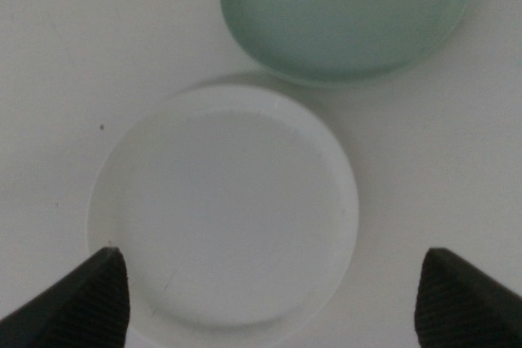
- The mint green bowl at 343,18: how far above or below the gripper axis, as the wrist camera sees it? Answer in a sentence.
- The up/down move of the end effector in its own frame that lines it up with the mint green bowl at 343,18 is 4.3 cm up.
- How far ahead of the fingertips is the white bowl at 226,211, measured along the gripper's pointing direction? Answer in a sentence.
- In the gripper's forward direction, the gap from the tips to the white bowl at 226,211 measures 20.2 cm.
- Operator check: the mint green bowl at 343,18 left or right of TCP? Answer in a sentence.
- To line up with the mint green bowl at 343,18, the gripper must shift right.
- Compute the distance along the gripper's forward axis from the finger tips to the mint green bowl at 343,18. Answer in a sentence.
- To be level with the mint green bowl at 343,18, the gripper must still advance 27.5 cm.
